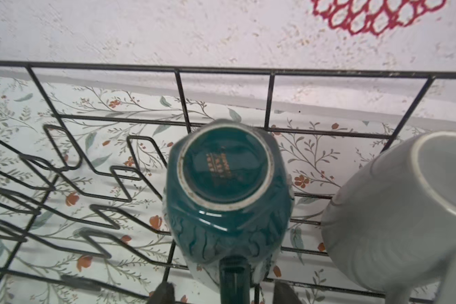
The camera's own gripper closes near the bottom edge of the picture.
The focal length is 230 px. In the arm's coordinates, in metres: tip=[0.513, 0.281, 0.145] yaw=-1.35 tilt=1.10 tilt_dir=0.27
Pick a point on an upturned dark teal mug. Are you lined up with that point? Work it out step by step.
Upturned dark teal mug: at (224, 214)
Where the gripper would land, going straight down: (226, 300)
Error right in the image ≈ 0.000 m
Error up in the image ≈ 0.028 m
Image right, in the arm's axes = (cos(yaw), sin(yaw)) = (cos(-1.35), sin(-1.35)) = (0.219, -0.976)
Image up, in the arm's axes = (-sin(yaw), cos(yaw)) = (0.976, 0.219)
Move = error right × image right + error up × image up = 0.000 × (0.219, -0.976) + 0.028 × (0.976, 0.219) = (0.027, 0.006) m
New position = tip + move = (0.513, 0.281) + (0.027, 0.006) = (0.540, 0.287) m
Length of the move = √(0.027² + 0.006²) = 0.028 m
Lined up (within 0.02 m)? 0.028 ≥ 0.02, so no
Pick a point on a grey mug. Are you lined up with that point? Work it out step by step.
Grey mug: at (414, 220)
Where the gripper would land, going straight down: (226, 300)
Error right in the image ≈ 0.097 m
Error up in the image ≈ 0.035 m
Image right, in the arm's axes = (cos(yaw), sin(yaw)) = (cos(-1.35), sin(-1.35)) = (0.219, -0.976)
Image up, in the arm's axes = (-sin(yaw), cos(yaw)) = (0.976, 0.219)
Move = error right × image right + error up × image up = 0.097 × (0.219, -0.976) + 0.035 × (0.976, 0.219) = (0.055, -0.087) m
New position = tip + move = (0.513, 0.281) + (0.055, -0.087) = (0.568, 0.194) m
Length of the move = √(0.055² + (-0.087)²) = 0.103 m
Lined up (within 0.02 m)? 0.103 ≥ 0.02, so no
